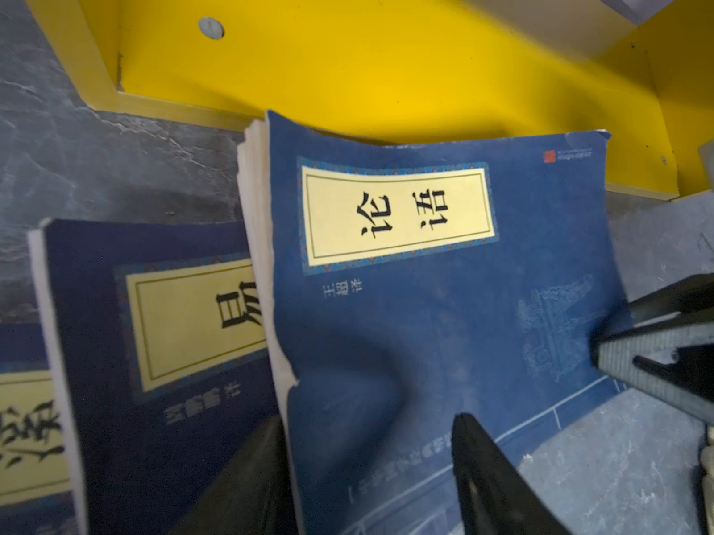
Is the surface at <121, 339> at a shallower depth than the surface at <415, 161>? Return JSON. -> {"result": true}
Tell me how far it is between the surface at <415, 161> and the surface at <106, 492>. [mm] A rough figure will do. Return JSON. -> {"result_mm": 142}
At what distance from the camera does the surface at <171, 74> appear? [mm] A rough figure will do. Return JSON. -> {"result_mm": 118}
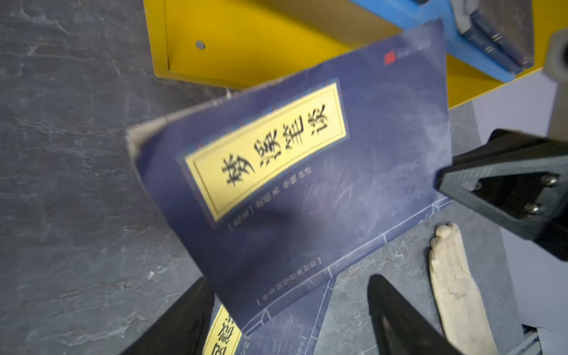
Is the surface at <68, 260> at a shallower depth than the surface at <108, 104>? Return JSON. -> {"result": true}
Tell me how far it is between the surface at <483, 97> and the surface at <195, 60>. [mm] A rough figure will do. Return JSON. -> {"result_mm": 799}
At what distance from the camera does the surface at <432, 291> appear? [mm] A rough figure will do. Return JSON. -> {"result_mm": 340}
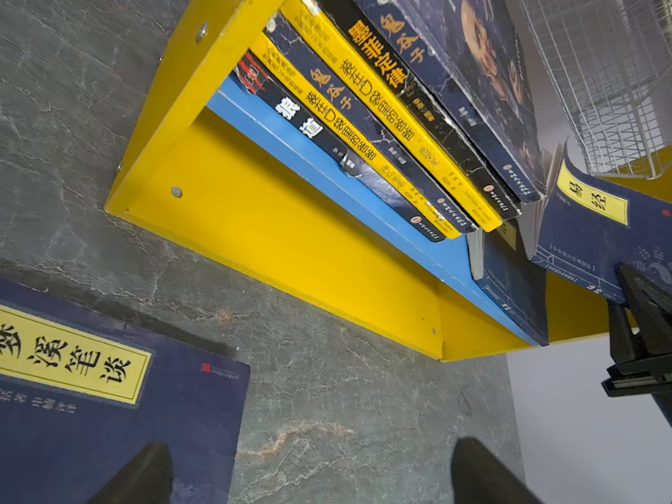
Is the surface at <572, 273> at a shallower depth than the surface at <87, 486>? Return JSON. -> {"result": false}
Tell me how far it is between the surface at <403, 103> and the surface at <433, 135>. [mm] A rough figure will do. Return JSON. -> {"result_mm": 29}
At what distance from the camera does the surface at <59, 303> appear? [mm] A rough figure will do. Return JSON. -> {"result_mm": 179}
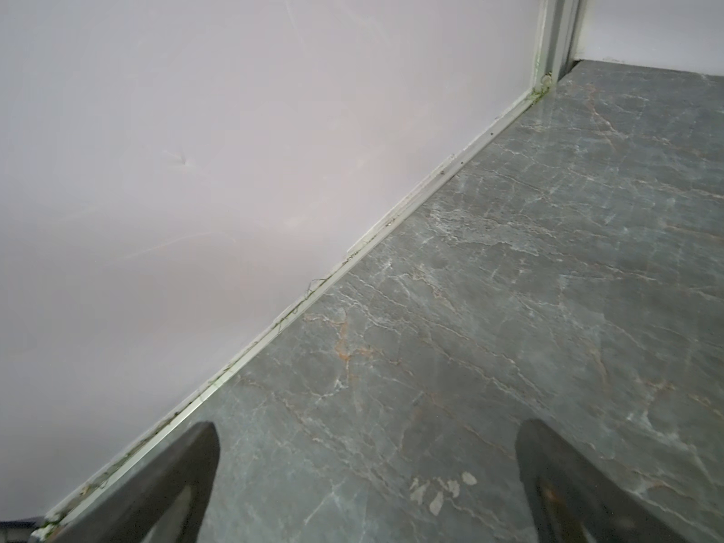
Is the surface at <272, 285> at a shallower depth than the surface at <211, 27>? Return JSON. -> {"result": false}
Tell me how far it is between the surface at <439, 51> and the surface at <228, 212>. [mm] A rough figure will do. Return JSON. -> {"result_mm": 243}
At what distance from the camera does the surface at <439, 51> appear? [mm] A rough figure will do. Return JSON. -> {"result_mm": 292}
